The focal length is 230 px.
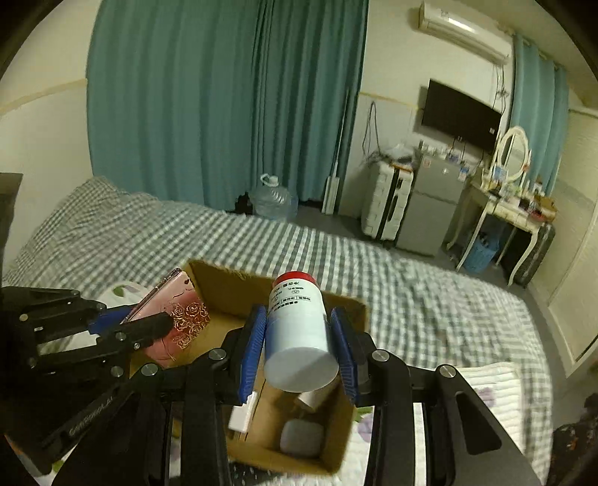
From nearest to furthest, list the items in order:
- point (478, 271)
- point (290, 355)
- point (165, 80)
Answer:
point (290, 355), point (165, 80), point (478, 271)

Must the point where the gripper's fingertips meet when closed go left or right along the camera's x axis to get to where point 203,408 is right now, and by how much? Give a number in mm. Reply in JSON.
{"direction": "left", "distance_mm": 28}

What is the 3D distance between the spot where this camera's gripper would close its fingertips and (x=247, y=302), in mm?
178

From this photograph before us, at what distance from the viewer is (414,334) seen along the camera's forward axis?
32.3 cm

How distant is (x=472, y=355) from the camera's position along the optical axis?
27.1cm

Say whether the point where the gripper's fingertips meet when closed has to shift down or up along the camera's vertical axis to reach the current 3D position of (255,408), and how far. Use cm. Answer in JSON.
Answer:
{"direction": "down", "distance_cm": 15.6}

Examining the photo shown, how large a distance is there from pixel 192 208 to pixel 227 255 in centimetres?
22.1

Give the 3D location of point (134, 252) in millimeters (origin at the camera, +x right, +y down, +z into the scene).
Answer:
(-326, 2, 374)

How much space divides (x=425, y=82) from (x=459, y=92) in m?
0.309

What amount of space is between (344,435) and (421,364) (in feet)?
0.661

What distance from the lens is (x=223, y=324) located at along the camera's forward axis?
31.2 cm

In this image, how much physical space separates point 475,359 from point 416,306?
15.0cm

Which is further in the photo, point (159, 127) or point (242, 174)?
point (242, 174)

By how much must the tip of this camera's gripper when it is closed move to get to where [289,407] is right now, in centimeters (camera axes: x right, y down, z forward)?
(-1.3, 15.7, 10.8)

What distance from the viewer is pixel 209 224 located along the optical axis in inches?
19.23

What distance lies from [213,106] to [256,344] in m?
1.690

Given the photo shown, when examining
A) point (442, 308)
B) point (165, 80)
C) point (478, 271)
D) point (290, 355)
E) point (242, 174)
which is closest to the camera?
point (290, 355)

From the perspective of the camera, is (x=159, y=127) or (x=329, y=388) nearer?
(x=329, y=388)

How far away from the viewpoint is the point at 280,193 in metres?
1.567

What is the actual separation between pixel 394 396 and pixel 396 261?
43.0 cm

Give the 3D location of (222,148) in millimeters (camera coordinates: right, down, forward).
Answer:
(-591, -786, 1584)

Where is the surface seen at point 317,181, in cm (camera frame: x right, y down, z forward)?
(17.4, -66.8, 214.6)

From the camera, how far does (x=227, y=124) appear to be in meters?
1.534

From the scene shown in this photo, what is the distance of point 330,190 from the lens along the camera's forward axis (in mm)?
2106

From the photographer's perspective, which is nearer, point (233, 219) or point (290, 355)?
point (290, 355)

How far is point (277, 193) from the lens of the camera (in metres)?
1.553

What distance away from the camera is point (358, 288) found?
38.1cm
